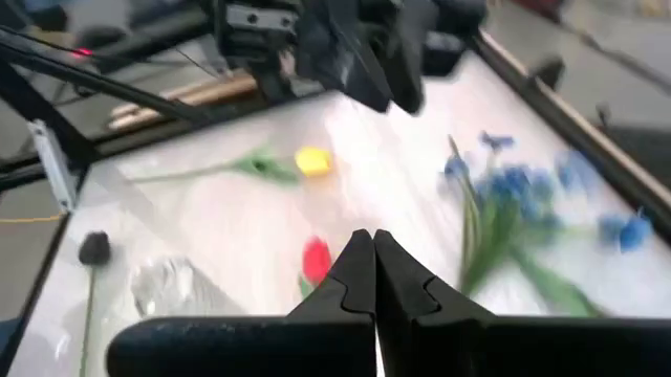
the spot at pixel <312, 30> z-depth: 21.5cm.
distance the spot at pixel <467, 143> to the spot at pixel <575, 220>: 16.3cm.
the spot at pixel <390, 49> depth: 19.1cm.
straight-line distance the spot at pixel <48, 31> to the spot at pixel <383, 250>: 326.0cm.
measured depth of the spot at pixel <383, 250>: 8.9cm.
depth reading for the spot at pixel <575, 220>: 36.8cm.
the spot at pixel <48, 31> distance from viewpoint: 234.9cm.
